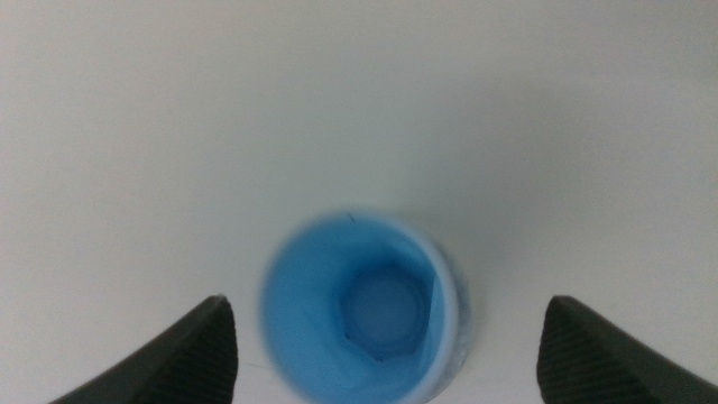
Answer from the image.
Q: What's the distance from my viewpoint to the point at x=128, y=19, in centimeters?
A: 31.3 centimetres
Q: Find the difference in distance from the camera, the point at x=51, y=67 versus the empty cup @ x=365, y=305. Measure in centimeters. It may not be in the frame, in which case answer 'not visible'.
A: 7.0 centimetres
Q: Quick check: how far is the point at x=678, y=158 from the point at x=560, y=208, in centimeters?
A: 5.7 centimetres
